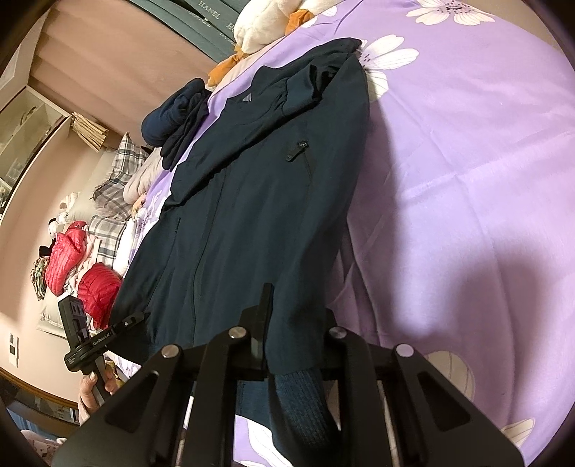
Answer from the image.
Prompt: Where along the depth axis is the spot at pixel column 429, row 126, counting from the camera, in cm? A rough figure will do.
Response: Depth: 14 centimetres.

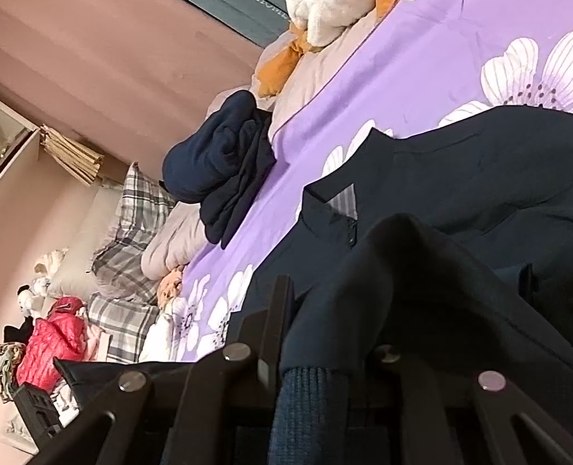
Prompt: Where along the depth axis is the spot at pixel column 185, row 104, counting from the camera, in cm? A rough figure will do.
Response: Depth: 150 centimetres.

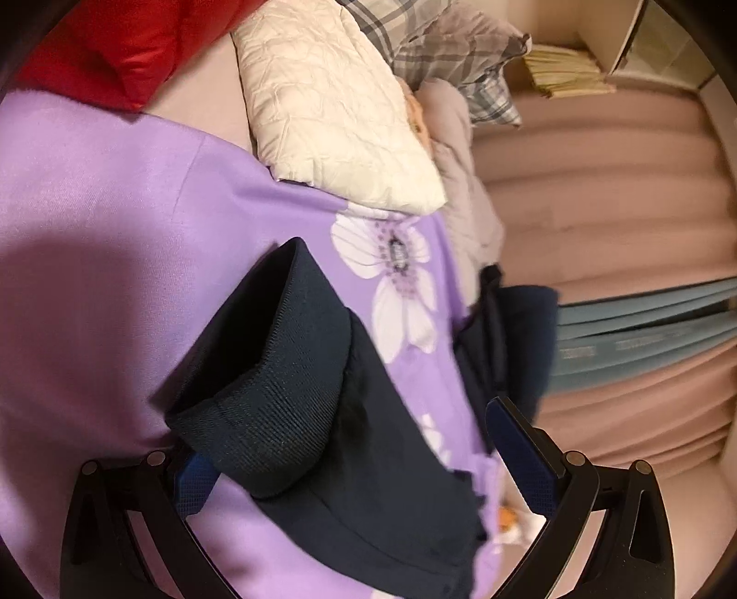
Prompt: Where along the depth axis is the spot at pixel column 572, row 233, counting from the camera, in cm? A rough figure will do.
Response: Depth: 99 centimetres.

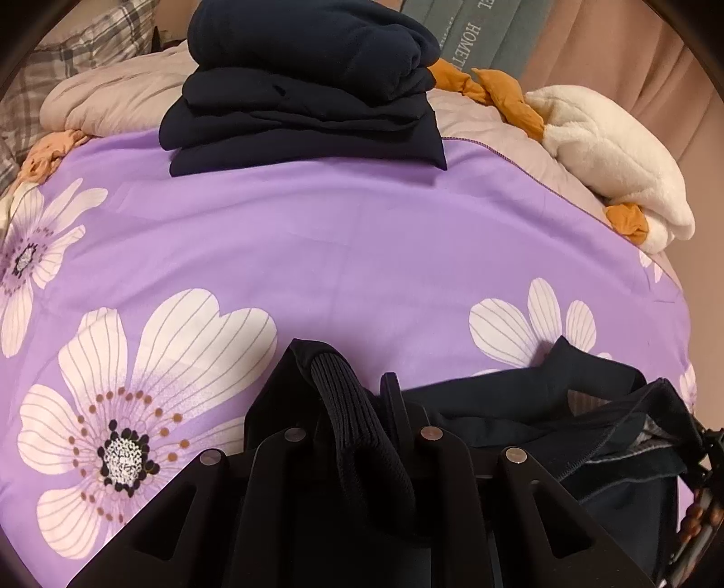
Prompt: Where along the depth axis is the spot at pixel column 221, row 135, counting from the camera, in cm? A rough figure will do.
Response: Depth: 21 centimetres.

